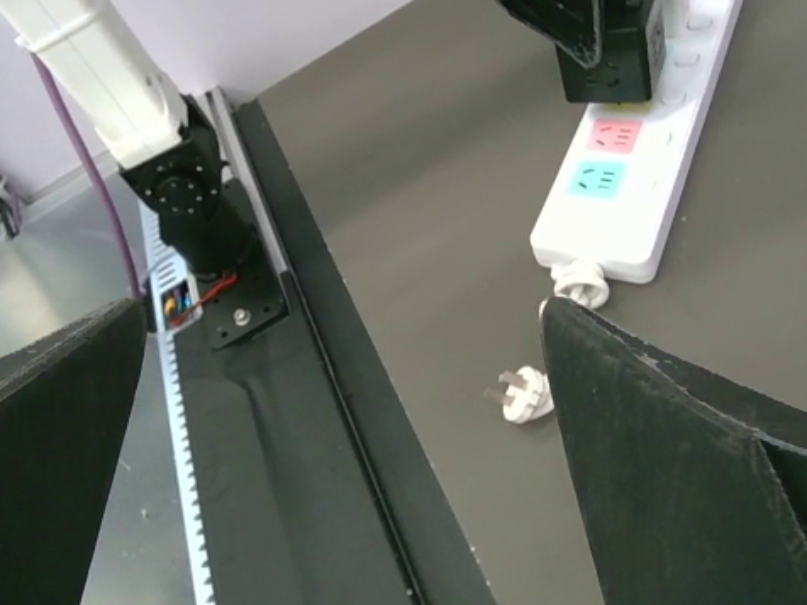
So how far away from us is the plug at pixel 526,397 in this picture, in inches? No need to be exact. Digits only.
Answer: 15
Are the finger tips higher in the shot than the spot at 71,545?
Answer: yes
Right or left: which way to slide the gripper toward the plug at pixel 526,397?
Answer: right
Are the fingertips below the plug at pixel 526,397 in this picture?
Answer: no
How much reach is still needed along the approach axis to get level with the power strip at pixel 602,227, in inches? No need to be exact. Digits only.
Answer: 8
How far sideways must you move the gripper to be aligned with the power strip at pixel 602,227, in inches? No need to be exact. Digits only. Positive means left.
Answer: -6
